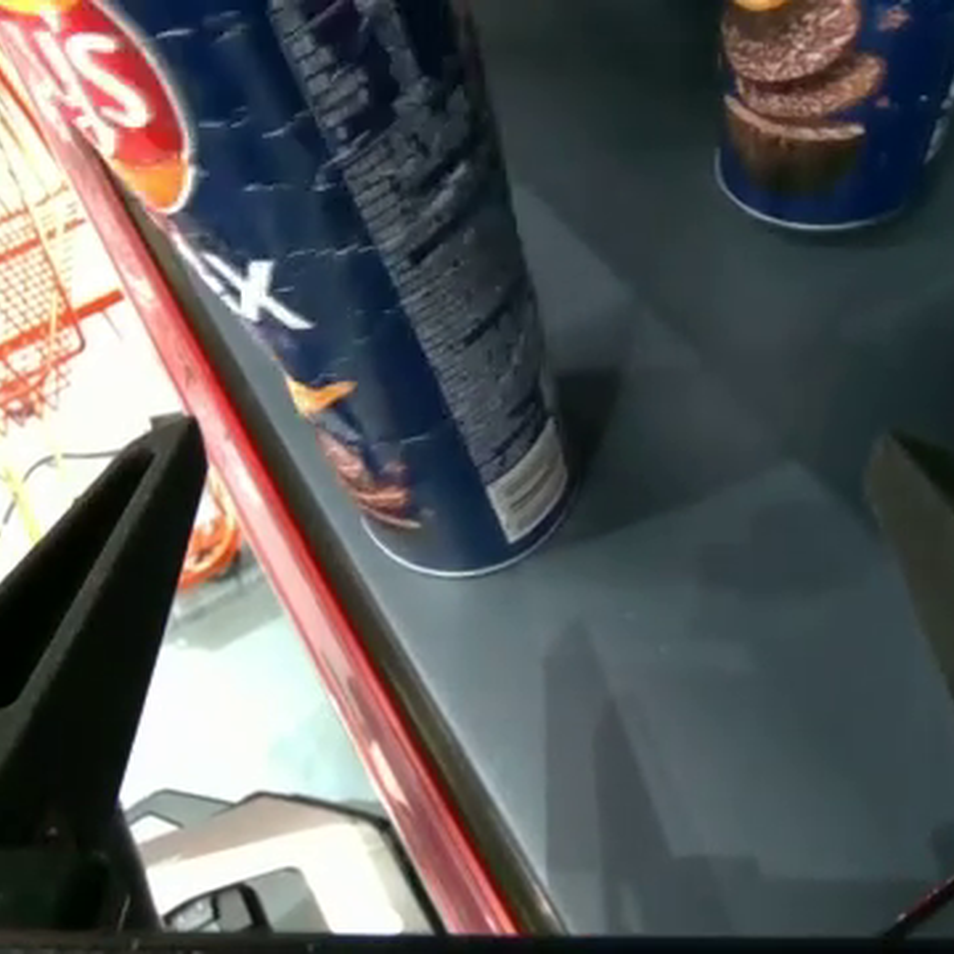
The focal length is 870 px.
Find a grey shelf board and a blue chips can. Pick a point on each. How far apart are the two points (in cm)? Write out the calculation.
Grey shelf board: at (682, 685), depth ~ 23.1 cm
Blue chips can: at (841, 67), depth ~ 24.1 cm
Gap across the image ~ 17.6 cm
Depth gap = 24.1 - 23.1 = 1.0 cm
Straight-line distance = sqrt(gap across the image**2 + depth gap**2) = sqrt(17.6**2 + 1.0**2) = 17.6 cm
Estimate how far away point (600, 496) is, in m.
0.263
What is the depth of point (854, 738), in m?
0.218
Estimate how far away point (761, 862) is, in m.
0.207
